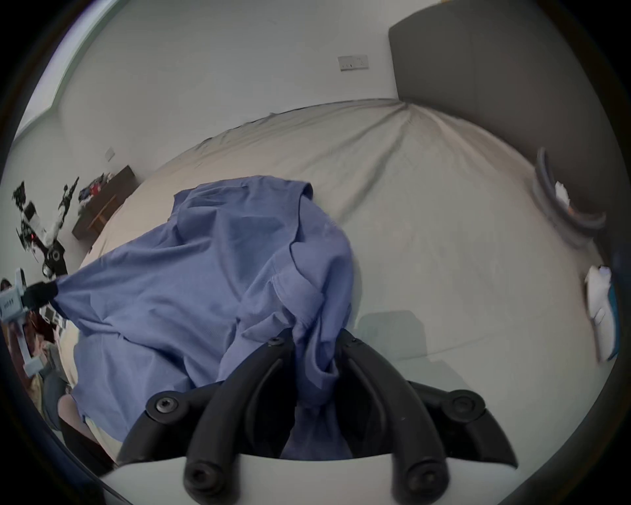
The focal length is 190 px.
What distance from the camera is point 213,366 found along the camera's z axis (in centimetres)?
11.9

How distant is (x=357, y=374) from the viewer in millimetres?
64

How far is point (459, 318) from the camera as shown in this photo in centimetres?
10.8

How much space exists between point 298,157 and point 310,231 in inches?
9.15

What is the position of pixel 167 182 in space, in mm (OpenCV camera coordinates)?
(-603, -285, 568)

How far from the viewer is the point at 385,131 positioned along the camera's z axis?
0.362 metres

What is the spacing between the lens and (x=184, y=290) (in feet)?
0.560

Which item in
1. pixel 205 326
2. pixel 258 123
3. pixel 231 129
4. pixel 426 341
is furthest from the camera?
pixel 231 129

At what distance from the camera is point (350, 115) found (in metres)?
0.532

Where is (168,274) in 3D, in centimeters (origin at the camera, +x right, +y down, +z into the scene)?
(-19.1, 2.8, 19.2)

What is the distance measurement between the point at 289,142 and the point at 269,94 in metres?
0.824

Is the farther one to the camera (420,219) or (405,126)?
(405,126)

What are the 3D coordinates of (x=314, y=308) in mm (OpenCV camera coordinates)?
(-1, 35, 114)

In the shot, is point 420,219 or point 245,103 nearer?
point 420,219

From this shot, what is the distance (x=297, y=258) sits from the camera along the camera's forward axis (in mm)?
148

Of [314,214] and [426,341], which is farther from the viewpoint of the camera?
[314,214]

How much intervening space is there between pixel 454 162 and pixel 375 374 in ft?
1.094

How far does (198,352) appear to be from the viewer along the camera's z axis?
126 millimetres

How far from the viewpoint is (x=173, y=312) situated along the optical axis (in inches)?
5.91

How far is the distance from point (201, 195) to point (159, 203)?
35.2 cm

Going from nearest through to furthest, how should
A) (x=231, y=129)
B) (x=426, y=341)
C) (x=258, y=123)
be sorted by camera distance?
(x=426, y=341)
(x=258, y=123)
(x=231, y=129)

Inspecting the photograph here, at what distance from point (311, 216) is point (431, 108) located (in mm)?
850

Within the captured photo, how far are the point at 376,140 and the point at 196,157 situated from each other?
79.7 cm
